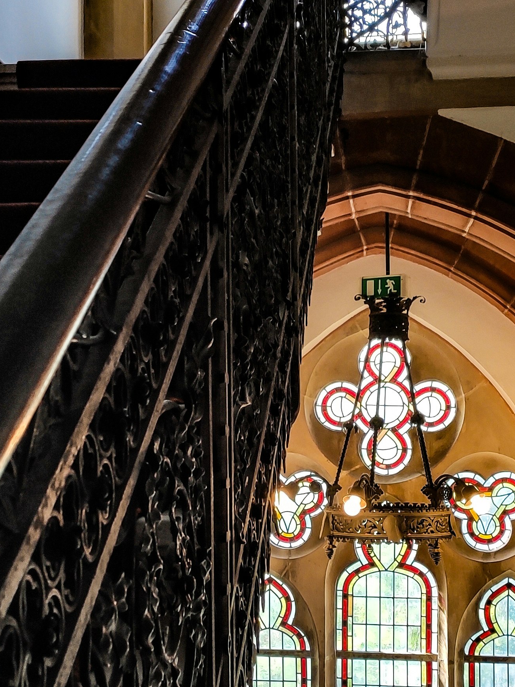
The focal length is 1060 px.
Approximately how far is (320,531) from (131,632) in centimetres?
644

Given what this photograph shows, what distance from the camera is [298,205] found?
2883 millimetres

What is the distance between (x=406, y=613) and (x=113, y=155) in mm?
6628

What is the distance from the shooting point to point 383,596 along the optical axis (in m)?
7.49

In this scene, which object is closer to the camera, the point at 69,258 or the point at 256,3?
the point at 69,258

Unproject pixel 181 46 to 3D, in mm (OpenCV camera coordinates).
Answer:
(-116, -447, 1667)

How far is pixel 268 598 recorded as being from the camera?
7.57 meters

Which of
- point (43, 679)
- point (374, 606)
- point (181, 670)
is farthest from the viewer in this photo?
point (374, 606)

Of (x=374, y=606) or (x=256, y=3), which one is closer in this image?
(x=256, y=3)

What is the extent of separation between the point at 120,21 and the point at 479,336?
3.10 meters

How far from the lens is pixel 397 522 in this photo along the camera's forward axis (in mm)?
6186

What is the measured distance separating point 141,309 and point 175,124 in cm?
30

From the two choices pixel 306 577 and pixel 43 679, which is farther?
pixel 306 577

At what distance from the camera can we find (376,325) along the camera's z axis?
18.0 feet

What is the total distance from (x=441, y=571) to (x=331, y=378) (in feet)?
5.22

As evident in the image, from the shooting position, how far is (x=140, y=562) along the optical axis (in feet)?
4.10

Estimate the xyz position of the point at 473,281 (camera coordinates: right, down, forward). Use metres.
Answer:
(1.27, -0.36, 6.28)

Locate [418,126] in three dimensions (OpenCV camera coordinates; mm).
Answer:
(674, -896, 4520)

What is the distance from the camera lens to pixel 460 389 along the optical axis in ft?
24.8

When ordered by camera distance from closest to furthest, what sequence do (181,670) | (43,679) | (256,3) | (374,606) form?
(43,679) → (181,670) → (256,3) → (374,606)

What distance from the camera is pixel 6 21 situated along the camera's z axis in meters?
4.91

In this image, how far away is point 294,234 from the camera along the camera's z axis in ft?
9.12

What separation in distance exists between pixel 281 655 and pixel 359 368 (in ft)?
7.06
